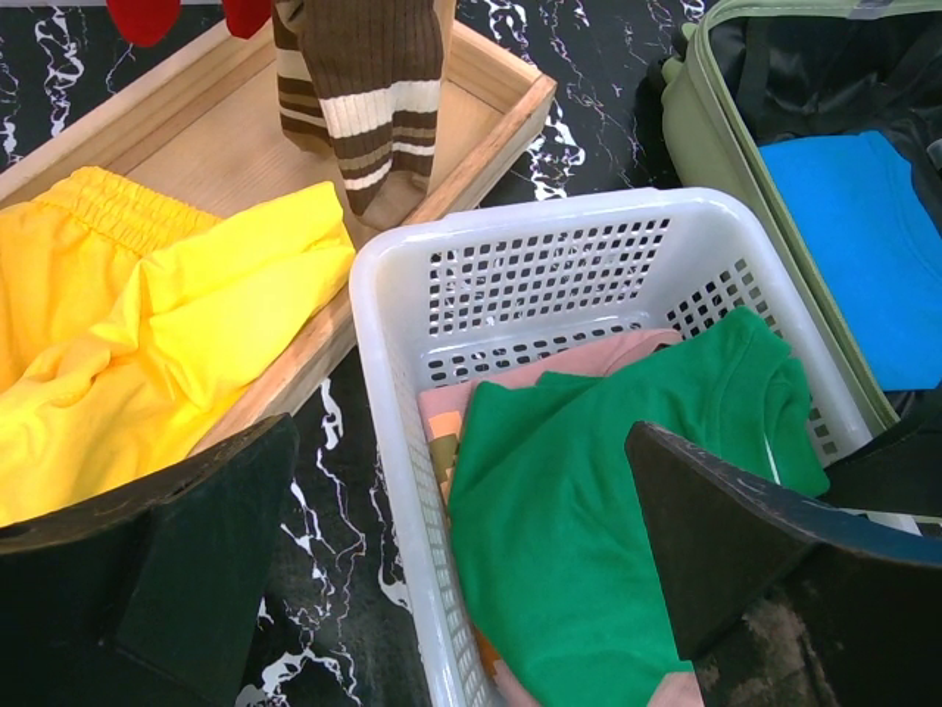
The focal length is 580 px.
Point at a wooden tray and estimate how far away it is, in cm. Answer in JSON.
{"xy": [192, 131], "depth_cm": 45.1}
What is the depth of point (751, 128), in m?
0.508
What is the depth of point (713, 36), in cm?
45.5
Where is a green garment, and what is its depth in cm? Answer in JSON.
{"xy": [557, 573], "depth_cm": 28.8}
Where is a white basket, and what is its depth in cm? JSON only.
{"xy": [476, 293], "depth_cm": 38.5}
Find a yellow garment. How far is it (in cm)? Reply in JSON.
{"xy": [119, 398], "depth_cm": 27.8}
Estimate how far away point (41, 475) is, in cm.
25.2
